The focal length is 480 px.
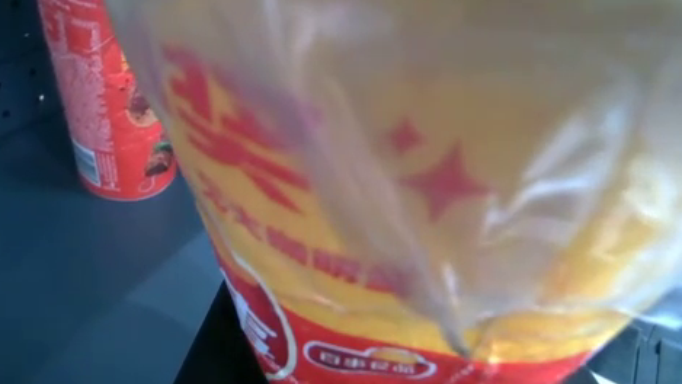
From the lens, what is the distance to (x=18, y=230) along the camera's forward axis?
0.289 meters

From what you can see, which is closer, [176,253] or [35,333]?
[35,333]

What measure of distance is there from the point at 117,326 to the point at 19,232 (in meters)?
0.090

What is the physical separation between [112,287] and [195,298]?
0.049m

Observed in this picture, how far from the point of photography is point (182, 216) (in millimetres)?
334

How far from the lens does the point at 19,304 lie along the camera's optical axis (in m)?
0.260

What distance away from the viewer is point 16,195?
305 mm

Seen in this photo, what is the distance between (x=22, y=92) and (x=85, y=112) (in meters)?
0.095

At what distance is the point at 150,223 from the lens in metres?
0.321

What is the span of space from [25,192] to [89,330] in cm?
11.2

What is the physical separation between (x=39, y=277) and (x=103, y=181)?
69 millimetres

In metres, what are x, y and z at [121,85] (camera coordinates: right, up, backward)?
(-0.117, 0.057, -0.255)

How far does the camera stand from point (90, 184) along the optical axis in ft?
1.015

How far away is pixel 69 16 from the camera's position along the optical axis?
0.731ft

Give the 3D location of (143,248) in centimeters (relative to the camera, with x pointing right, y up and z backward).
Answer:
(-12.8, -3.7, -30.7)

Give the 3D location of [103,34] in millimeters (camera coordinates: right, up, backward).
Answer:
(-113, 75, -229)

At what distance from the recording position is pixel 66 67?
24.4cm

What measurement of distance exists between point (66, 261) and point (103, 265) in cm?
2.2

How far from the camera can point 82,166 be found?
0.301 m
